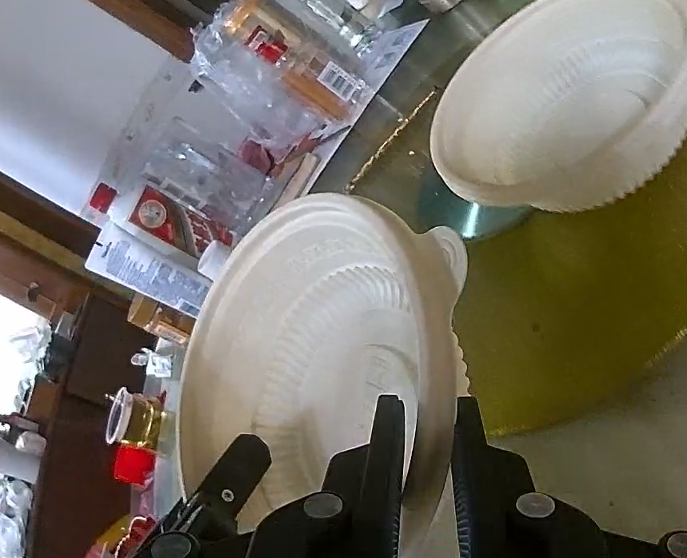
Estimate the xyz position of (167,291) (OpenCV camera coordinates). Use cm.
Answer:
(-17.4, 1.1, 46.5)

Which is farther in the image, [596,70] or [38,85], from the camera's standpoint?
[38,85]

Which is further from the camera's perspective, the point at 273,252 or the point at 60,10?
the point at 60,10

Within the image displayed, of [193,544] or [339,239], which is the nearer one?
[193,544]

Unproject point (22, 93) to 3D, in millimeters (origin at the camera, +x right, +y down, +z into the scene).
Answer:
(-1230, -684, 1470)

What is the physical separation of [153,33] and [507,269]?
1.586m

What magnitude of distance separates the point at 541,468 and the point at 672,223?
0.403 feet

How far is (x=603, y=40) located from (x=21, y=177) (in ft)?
6.905

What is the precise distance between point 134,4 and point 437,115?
155.3 cm

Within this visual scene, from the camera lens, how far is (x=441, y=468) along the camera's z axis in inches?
4.19

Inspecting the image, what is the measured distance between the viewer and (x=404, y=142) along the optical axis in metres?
0.371

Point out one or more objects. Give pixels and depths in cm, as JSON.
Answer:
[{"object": "plate", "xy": [309, 348], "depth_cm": 20.7}, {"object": "white bowl", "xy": [573, 109], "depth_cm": 23.2}, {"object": "yellow round mat", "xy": [669, 284], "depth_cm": 16.6}]

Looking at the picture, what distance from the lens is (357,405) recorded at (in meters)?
0.184

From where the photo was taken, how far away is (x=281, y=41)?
45.3cm

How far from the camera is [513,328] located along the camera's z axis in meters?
0.219

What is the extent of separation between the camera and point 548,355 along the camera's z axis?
198mm

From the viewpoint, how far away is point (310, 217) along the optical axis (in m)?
0.179

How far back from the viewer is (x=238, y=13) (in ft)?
1.517
